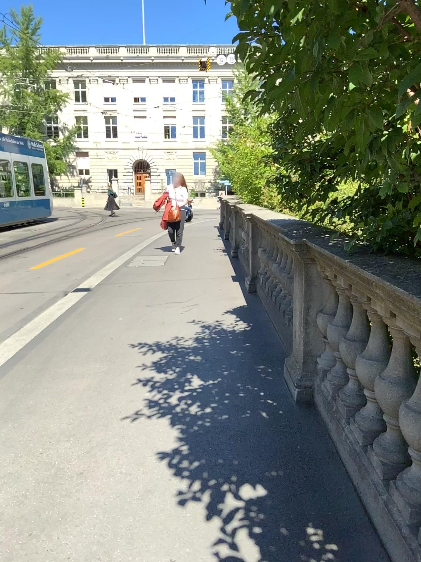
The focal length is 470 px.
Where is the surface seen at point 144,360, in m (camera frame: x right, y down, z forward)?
(-0.55, 0.67, 3.91)

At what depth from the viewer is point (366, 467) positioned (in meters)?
2.04

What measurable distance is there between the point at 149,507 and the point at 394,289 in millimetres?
1419

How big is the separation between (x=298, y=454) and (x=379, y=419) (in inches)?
20.8

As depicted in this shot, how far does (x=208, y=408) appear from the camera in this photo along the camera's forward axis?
9.78 ft

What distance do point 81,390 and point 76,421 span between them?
18.7 inches

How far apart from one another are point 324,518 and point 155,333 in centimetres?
283

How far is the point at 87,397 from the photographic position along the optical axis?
3.26 m

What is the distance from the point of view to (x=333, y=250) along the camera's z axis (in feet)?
7.59

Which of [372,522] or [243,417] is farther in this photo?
[243,417]

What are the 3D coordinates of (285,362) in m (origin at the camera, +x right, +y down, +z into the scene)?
(0.52, 0.59, 3.35)

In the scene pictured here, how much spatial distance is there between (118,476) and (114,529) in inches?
14.5

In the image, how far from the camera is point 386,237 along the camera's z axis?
209cm

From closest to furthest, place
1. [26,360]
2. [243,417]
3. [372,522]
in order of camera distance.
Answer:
[372,522] < [243,417] < [26,360]

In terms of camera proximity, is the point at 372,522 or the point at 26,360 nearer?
the point at 372,522

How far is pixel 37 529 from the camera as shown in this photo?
1.98 m

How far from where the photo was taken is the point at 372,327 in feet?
7.05

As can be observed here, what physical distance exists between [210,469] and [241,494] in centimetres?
24

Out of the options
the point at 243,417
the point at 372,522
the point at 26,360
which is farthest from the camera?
the point at 26,360

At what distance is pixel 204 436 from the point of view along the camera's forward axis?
2.64 m

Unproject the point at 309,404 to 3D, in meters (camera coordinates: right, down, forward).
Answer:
(0.61, 0.78, 2.94)

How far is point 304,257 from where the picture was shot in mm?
2994
